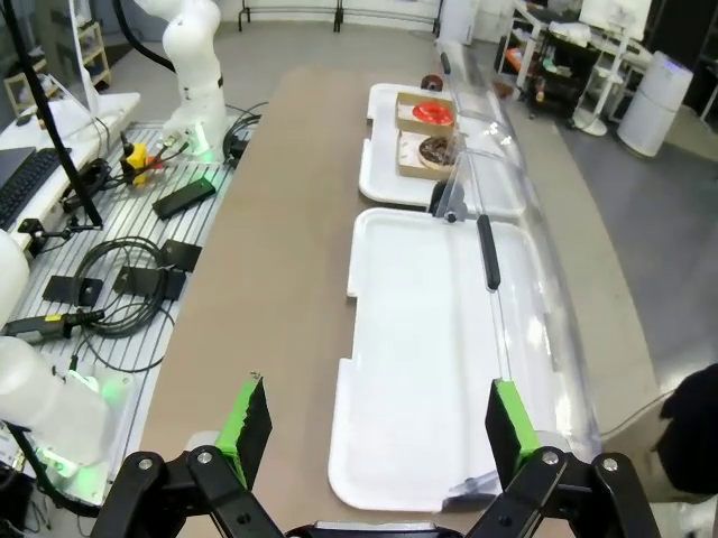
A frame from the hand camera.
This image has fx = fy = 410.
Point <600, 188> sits 233.6 centimetres from the camera.
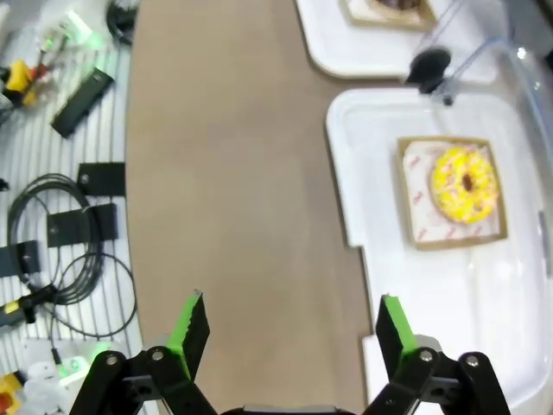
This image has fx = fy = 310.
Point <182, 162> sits 34.8 centimetres from the camera.
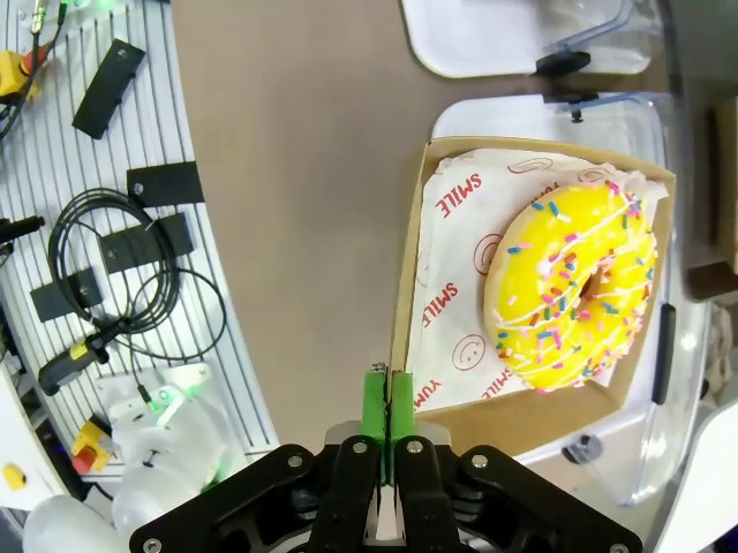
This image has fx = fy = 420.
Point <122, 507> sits 40.7 centimetres from the camera.
